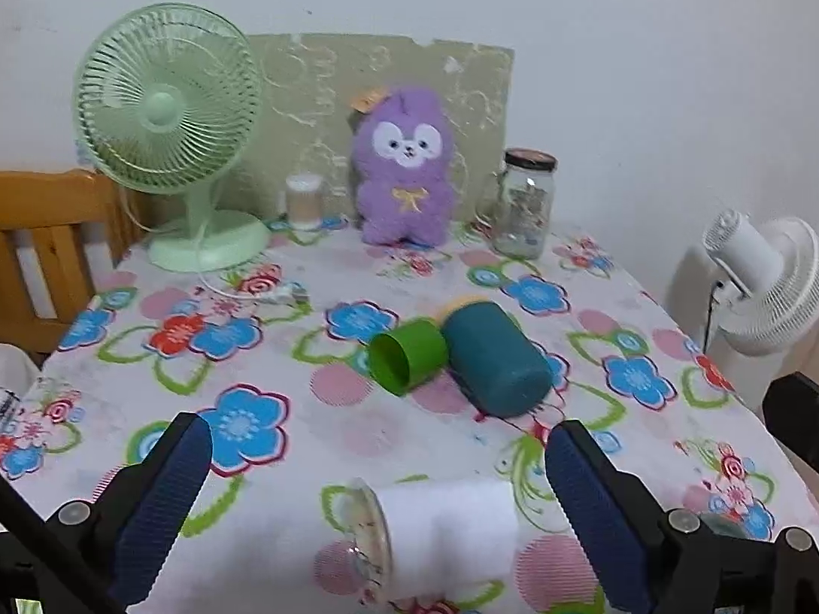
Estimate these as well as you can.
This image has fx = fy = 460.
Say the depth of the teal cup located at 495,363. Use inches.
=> 14 inches
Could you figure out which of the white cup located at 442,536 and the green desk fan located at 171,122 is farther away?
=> The green desk fan
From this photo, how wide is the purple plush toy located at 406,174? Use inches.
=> 5 inches
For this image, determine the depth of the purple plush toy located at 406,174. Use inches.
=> 24 inches
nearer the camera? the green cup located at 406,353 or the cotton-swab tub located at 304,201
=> The green cup
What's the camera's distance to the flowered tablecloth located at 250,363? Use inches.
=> 16 inches
